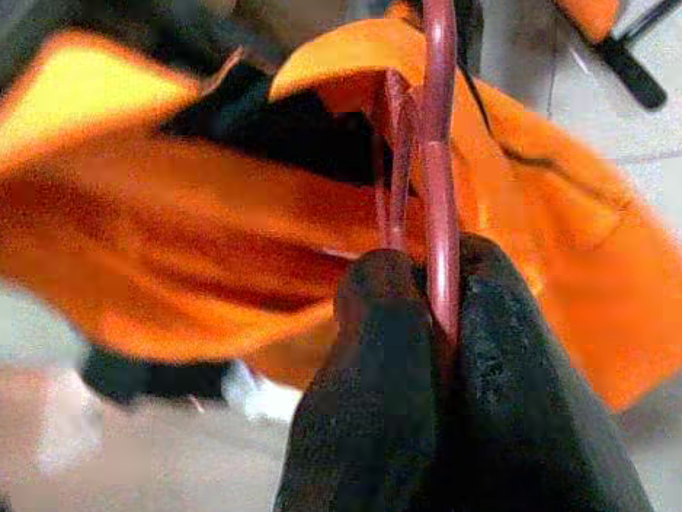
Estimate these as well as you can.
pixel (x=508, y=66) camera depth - 0.993 m
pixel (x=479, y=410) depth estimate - 0.060 m
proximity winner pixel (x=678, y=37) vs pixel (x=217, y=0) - pixel (x=678, y=37)
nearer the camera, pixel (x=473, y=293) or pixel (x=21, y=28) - pixel (x=473, y=293)
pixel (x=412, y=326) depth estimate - 0.068 m
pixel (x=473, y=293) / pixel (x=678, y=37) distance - 0.881 m
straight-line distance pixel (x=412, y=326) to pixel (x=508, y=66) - 1.026 m
